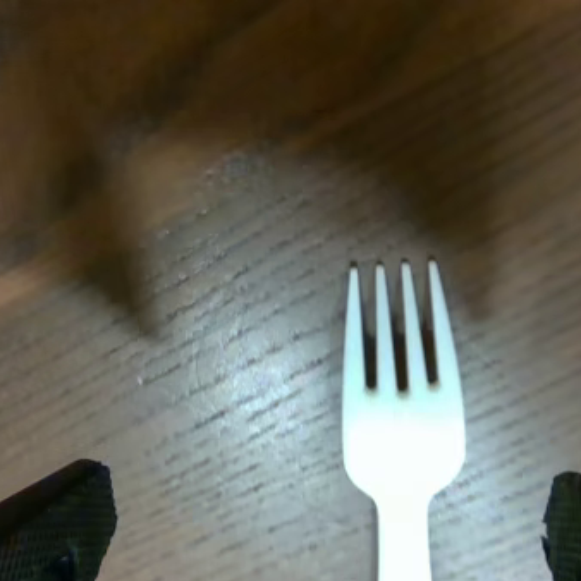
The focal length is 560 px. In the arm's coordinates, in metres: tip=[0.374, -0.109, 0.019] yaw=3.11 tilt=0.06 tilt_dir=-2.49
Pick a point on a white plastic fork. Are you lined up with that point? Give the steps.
White plastic fork: pixel (401, 423)
Where the gripper would land: (318, 410)
Offset right in the image ≈ 0.017 m
Offset up in the image ≈ 0.002 m
Image right, in the arm's axes = (cos(yaw), sin(yaw)) = (cos(3.11), sin(3.11)) = (-1.000, 0.032)
Image up, in the arm's axes = (-sin(yaw), cos(yaw)) = (-0.032, -1.000)
Move = offset right × image right + offset up × image up = 0.017 × (-1.000, 0.032) + 0.002 × (-0.032, -1.000) = (-0.017, -0.001) m
Goal = tip + move = (0.374, -0.109) + (-0.017, -0.001) = (0.357, -0.110) m
Length of the move = √((-0.017)² + (-0.001)²) = 0.017 m
Lined up (within 0.02 m)? 0.017 < 0.02, so yes
